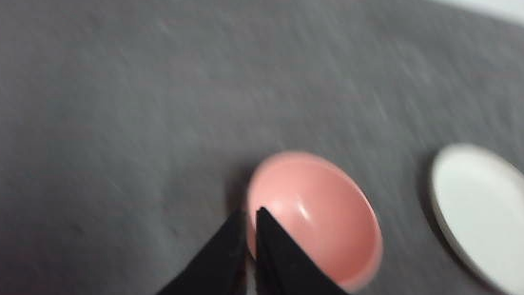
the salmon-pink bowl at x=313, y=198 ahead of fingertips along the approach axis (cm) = 24.7
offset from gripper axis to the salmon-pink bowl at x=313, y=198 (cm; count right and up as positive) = [5.7, -14.1]
